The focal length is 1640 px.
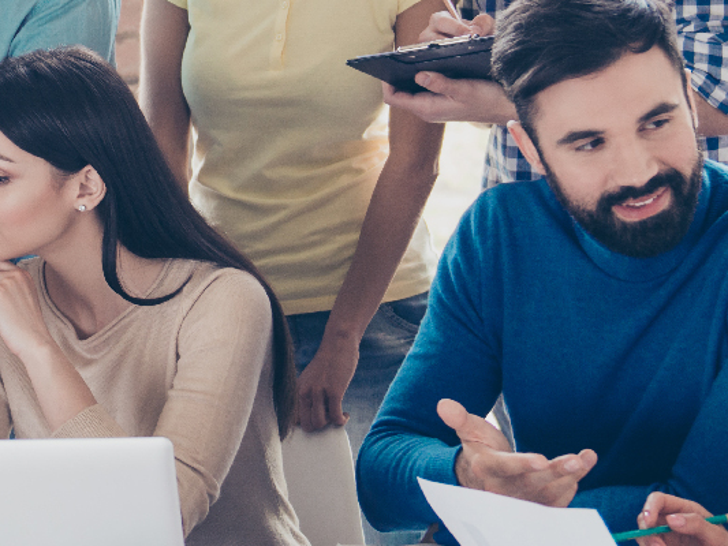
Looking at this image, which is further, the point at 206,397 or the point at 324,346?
the point at 324,346

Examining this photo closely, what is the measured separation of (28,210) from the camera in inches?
70.0

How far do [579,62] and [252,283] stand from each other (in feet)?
1.34

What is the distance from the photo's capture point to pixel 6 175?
70.0 inches

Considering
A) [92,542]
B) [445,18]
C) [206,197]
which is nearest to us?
[92,542]

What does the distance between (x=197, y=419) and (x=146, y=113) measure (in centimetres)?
67

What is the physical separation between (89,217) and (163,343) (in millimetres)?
172

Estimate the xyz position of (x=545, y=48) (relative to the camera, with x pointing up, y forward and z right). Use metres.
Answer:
(0.21, 1.63, 0.17)

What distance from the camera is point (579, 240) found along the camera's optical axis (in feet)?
5.77

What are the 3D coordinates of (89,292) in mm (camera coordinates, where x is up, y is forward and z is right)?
(-23, 1850, -309)

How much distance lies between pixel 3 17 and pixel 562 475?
103 centimetres

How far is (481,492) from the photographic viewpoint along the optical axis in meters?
1.27

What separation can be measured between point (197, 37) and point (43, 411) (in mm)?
626

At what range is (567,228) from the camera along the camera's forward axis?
1.77 metres

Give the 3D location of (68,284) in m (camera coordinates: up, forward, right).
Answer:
(-0.01, 1.86, -0.34)

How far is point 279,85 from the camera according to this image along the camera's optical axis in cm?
212

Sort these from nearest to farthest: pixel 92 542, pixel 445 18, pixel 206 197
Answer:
pixel 92 542, pixel 445 18, pixel 206 197

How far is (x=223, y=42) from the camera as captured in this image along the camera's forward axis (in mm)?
2139

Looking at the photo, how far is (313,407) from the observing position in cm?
214

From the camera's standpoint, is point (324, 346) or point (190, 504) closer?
point (190, 504)

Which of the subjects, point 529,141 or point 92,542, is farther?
point 529,141

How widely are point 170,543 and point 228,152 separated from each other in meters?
0.97

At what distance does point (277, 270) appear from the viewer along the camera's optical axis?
7.21 ft
